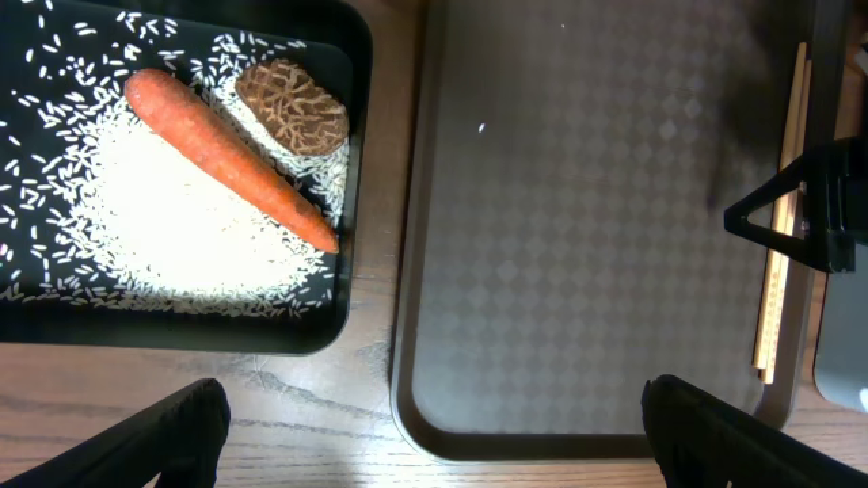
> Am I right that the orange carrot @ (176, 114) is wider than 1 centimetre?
Yes.
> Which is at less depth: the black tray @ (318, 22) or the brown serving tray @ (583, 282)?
black tray
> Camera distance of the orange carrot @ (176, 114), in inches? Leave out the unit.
8.7
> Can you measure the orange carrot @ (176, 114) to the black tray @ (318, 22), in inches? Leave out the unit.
3.6
